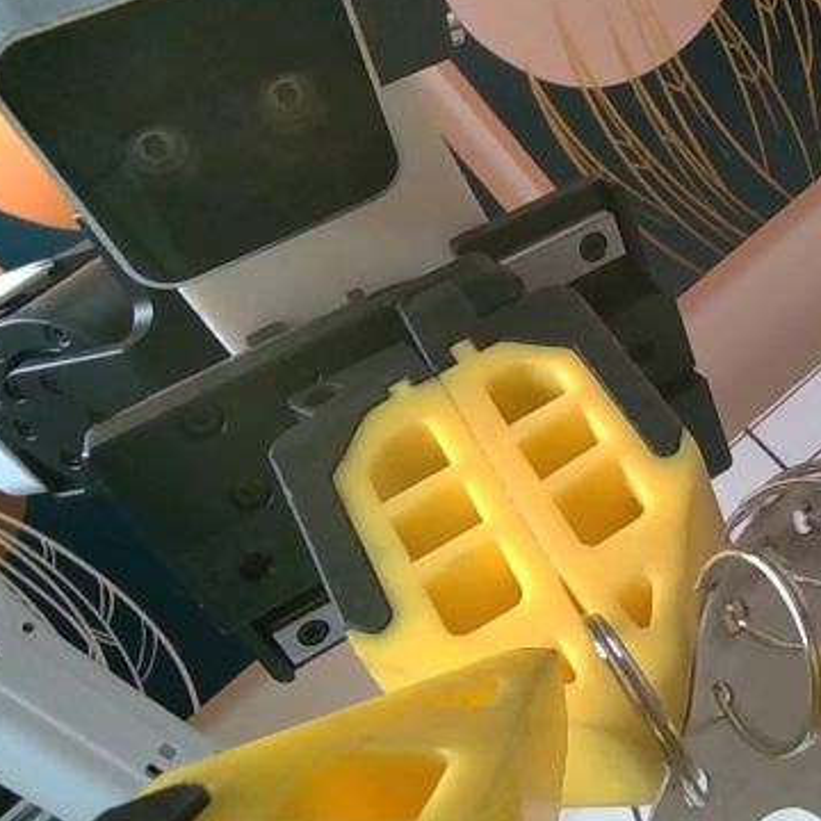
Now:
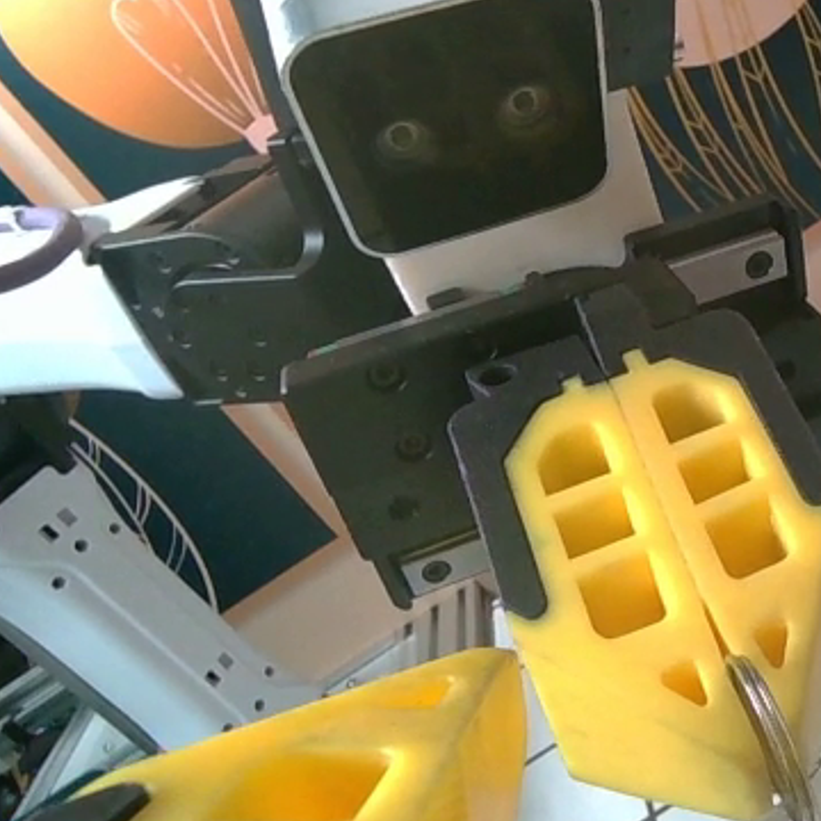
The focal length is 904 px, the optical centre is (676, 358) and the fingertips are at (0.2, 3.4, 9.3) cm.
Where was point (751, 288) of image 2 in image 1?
[590, 272]
